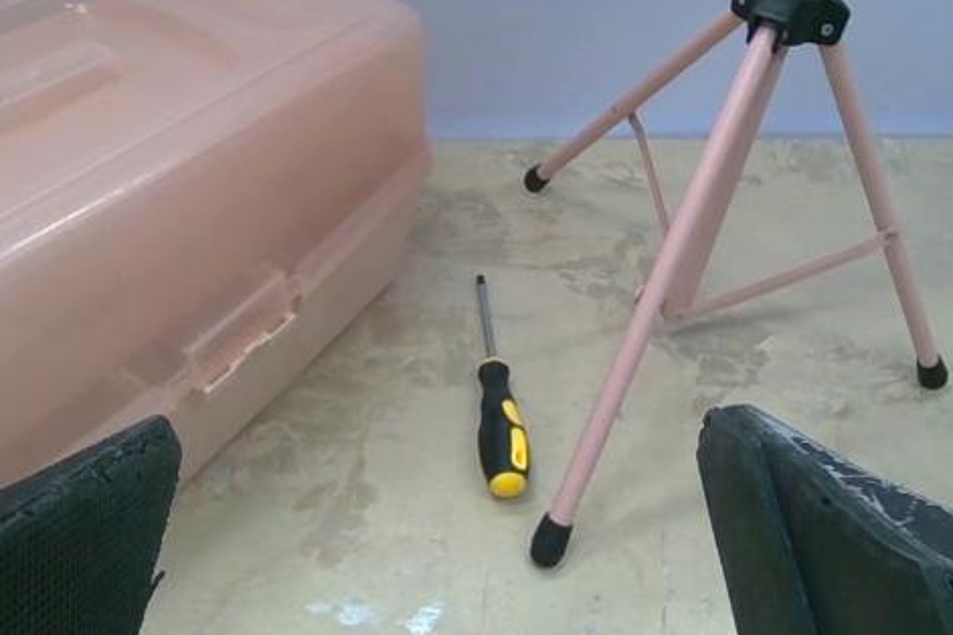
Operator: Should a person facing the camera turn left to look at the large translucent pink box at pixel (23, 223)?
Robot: No.
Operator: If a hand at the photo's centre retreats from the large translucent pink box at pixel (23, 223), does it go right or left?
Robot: Right.
